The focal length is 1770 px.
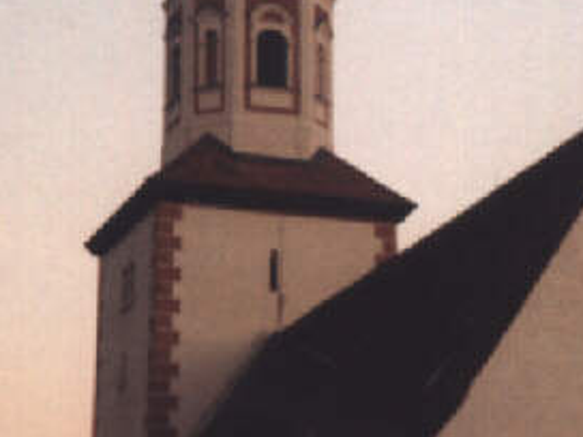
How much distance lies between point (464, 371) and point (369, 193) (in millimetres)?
12824

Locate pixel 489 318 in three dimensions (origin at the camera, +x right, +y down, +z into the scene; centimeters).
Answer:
(247, 125, 2210)

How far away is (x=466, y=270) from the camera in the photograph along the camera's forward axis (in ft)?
83.6

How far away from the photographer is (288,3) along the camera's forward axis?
1396 inches

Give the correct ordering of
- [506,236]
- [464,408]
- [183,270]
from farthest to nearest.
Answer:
1. [183,270]
2. [506,236]
3. [464,408]

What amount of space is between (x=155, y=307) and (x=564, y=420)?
521 inches

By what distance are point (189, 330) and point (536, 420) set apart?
13063mm

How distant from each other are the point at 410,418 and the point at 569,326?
7.40 ft

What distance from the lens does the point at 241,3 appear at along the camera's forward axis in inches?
1385

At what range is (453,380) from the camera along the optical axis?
841 inches

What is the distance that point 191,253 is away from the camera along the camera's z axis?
109ft

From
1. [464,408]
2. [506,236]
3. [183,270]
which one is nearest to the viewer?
[464,408]

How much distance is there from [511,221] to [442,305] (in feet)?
5.03

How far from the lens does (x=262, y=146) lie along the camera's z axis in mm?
34581

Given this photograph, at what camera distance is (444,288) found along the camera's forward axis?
25.8 metres

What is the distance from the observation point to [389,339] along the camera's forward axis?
25953 mm

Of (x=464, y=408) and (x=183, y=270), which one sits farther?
(x=183, y=270)

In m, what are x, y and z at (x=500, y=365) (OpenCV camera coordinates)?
(2.46, 1.74, 20.87)

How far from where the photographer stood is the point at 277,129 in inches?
1366

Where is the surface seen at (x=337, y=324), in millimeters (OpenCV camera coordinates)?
(770, 1771, 29724)

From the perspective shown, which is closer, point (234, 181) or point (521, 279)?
point (521, 279)

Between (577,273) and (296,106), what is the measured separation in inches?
557

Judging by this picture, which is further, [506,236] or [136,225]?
[136,225]
